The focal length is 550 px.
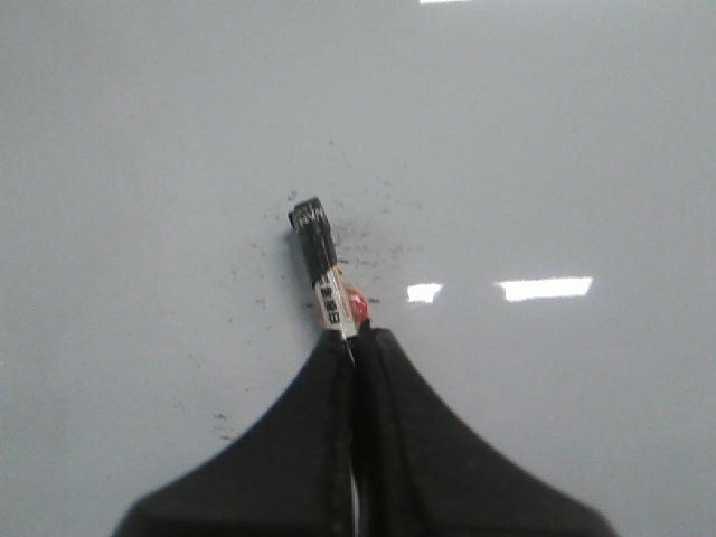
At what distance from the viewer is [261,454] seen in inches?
2.82

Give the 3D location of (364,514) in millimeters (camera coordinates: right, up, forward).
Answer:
(1, -45, 92)

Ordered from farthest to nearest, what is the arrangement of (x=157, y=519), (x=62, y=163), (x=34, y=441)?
(x=62, y=163) > (x=34, y=441) > (x=157, y=519)

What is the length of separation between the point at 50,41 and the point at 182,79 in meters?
0.09

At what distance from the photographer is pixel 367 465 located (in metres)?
0.10

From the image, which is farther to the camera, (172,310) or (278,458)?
(172,310)

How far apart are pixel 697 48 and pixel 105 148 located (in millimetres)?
381

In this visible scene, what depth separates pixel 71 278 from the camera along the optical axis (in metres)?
0.34

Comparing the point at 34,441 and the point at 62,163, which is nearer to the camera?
the point at 34,441

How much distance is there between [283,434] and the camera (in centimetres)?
7.8

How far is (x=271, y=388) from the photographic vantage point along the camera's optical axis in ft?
1.07

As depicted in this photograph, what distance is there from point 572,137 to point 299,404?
310 millimetres

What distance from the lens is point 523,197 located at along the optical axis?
34.3 cm

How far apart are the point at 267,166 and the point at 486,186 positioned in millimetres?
138

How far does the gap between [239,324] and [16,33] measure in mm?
246

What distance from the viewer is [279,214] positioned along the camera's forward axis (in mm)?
342

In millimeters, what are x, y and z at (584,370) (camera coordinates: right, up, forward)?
(136, -77, 334)

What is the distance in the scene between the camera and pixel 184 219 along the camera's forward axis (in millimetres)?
343

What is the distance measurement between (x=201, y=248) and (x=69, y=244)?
3.24 inches

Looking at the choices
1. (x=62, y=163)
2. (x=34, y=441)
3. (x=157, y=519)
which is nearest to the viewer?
(x=157, y=519)

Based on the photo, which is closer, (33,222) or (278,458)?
(278,458)

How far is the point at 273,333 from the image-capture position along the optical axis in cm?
33.2

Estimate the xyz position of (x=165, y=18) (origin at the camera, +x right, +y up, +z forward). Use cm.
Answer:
(-12.7, 14.8, 36.3)
